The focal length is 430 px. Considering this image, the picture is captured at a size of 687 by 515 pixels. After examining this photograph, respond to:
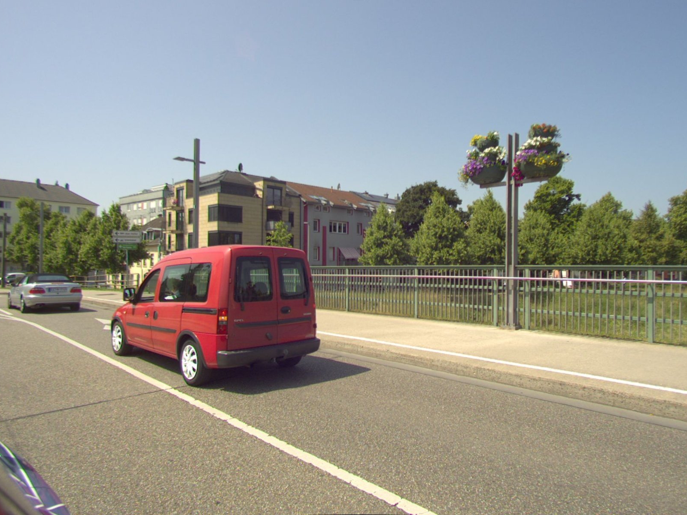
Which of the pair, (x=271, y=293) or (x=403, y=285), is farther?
(x=403, y=285)

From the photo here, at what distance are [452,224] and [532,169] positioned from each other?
86.9ft

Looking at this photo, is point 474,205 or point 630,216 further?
point 630,216

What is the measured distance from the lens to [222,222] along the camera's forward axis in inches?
1772

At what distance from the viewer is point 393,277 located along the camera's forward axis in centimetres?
1090

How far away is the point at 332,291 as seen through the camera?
18.1 ft

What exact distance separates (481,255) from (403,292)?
2861cm

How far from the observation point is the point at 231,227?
45571mm

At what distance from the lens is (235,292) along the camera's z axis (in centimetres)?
531

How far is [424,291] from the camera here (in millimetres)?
10334

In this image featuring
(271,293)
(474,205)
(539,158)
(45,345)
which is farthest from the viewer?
(474,205)

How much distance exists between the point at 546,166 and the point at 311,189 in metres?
53.4

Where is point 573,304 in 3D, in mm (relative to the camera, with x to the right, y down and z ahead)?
(4300, 865, 7840)

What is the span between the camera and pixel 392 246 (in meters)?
38.1

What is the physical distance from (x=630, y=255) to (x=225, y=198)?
45630 millimetres

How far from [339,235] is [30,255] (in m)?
35.7

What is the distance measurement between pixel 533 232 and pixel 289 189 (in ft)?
94.1

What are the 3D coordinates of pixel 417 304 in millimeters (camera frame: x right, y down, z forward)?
(1834, 1126, 10533)

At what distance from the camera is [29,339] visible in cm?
934

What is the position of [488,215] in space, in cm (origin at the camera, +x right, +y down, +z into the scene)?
(1330, -375, 3876)

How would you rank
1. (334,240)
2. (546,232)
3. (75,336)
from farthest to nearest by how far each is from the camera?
(334,240) > (546,232) > (75,336)

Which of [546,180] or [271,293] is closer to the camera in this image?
[271,293]

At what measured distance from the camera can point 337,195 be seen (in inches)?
2445
